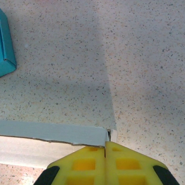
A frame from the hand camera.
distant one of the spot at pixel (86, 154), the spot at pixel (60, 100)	the spot at pixel (60, 100)
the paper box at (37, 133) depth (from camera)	3.7 inches
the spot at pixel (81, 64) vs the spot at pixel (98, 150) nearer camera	the spot at pixel (98, 150)
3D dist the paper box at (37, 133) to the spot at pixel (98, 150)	1.6 inches
